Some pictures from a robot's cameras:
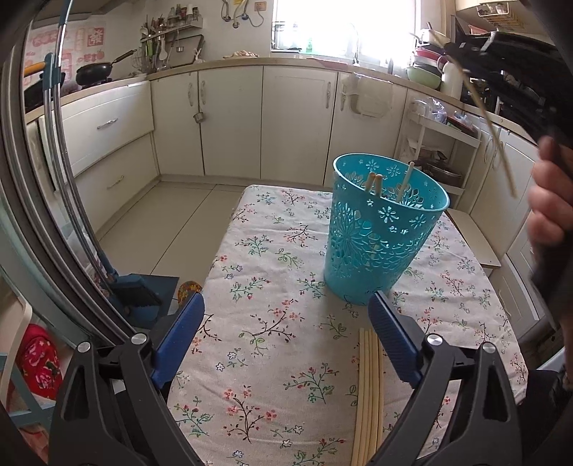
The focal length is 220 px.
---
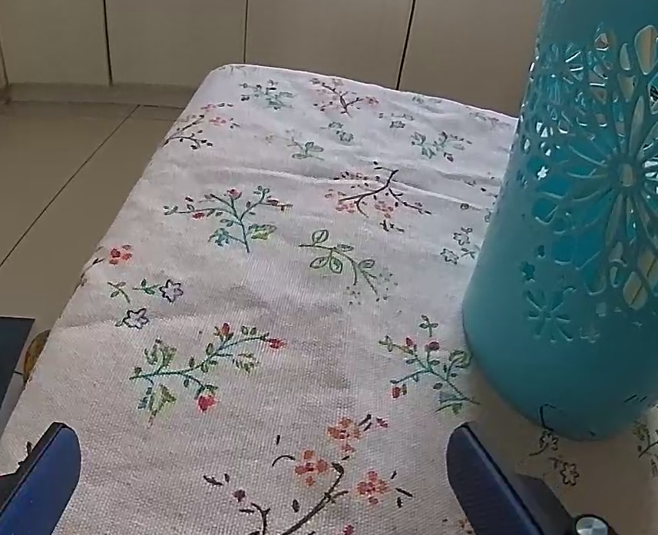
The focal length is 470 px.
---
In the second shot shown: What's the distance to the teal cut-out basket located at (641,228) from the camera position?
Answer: approx. 102 mm
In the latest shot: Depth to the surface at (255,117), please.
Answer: approx. 281 mm
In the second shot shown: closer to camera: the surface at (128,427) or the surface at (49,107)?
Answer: the surface at (128,427)
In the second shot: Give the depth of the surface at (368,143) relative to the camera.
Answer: approx. 282 mm
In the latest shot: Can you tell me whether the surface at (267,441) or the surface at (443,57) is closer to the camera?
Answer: the surface at (267,441)
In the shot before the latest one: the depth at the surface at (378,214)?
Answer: approx. 176 mm
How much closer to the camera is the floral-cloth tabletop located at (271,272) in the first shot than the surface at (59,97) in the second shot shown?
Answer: 839 mm
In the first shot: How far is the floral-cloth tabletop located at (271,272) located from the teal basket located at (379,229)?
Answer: approx. 164 mm
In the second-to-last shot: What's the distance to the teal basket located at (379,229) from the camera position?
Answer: approx. 185 mm
